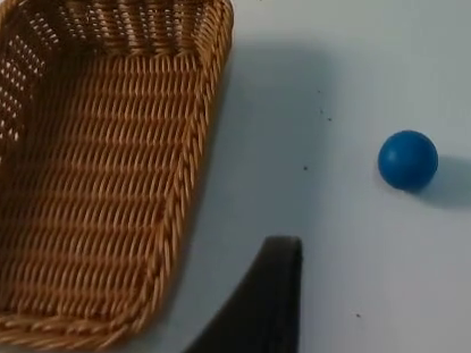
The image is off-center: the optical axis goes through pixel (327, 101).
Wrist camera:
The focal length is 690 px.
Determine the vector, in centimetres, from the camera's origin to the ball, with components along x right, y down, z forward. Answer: (5.6, 3.7, 48.3)
